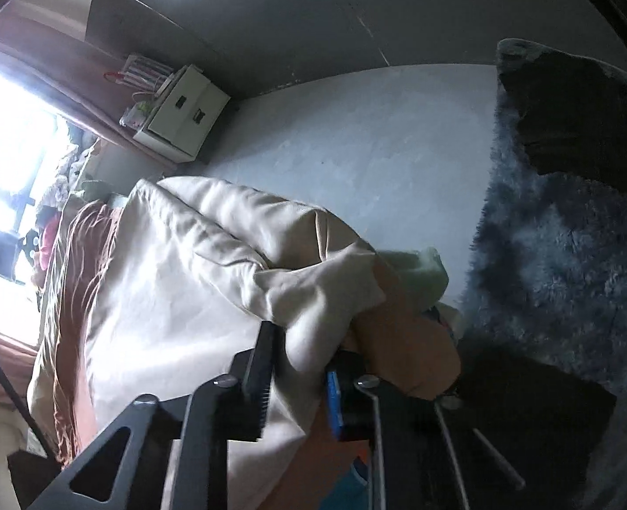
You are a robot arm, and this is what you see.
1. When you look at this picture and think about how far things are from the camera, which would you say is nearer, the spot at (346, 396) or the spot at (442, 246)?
the spot at (346, 396)
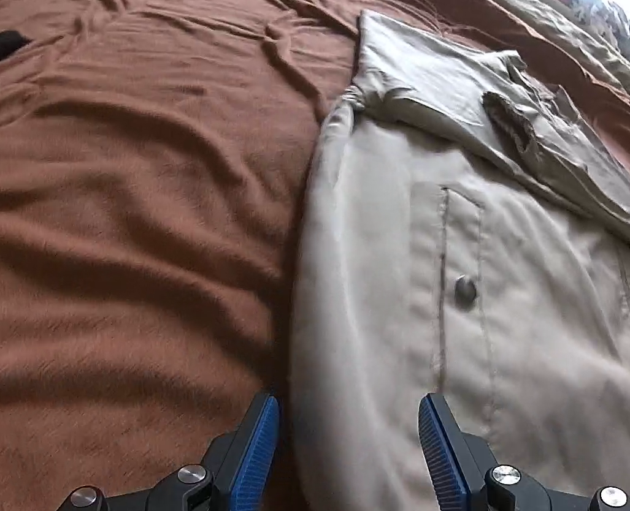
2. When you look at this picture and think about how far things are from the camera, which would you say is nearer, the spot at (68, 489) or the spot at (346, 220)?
the spot at (68, 489)
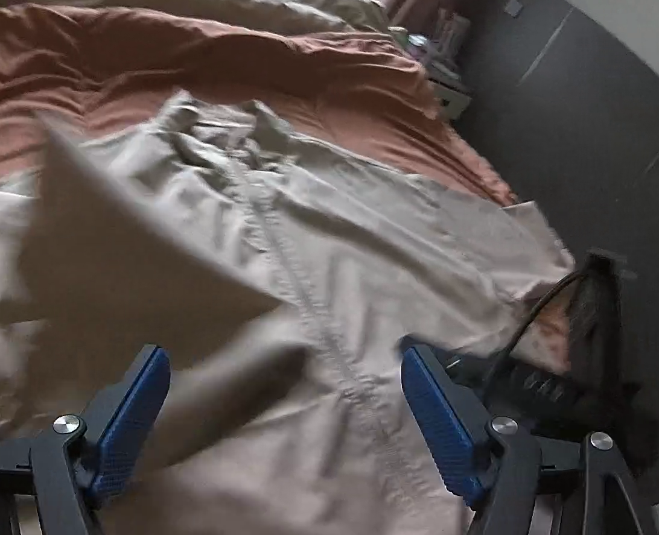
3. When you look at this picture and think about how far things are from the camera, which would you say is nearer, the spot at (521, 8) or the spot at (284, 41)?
the spot at (284, 41)
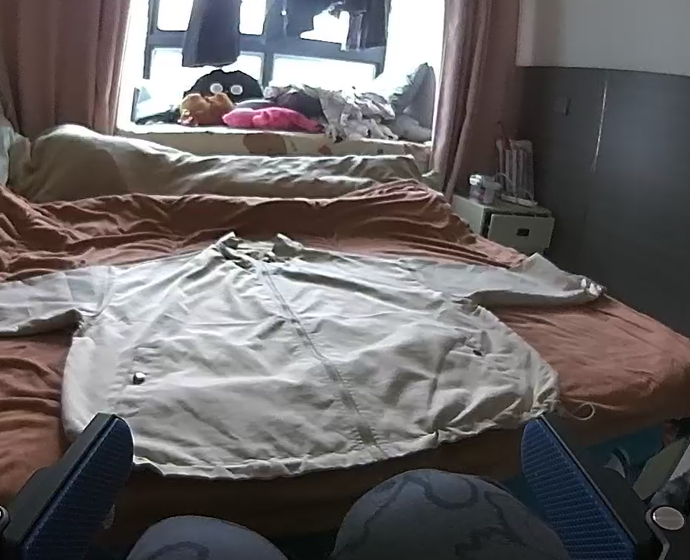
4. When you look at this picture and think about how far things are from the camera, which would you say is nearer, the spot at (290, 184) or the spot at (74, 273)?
the spot at (74, 273)
